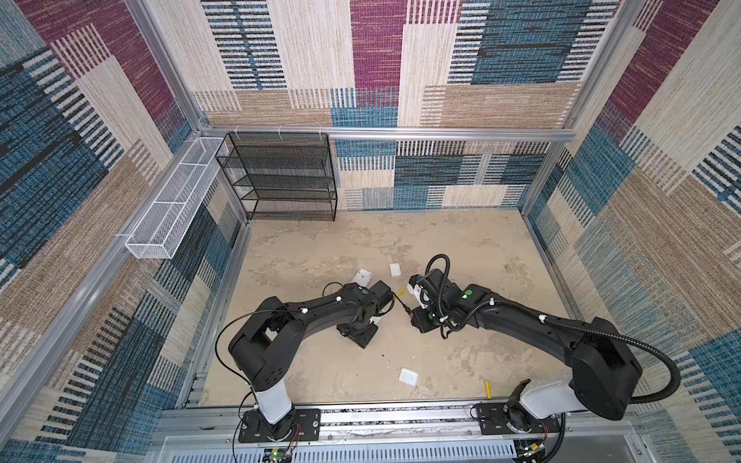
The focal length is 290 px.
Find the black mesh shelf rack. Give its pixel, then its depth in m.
(276, 177), 1.125 m
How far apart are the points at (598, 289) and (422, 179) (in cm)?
68.2
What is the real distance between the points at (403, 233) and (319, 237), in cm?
33.5
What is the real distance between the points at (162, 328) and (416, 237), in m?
0.861
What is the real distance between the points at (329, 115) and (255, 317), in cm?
69.9
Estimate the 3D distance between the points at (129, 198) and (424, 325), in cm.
77.2
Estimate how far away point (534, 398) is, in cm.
60.9
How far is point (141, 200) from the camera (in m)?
0.719
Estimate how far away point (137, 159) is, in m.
0.711
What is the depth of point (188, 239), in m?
0.901
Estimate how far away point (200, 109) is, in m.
0.912
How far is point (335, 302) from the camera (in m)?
0.589
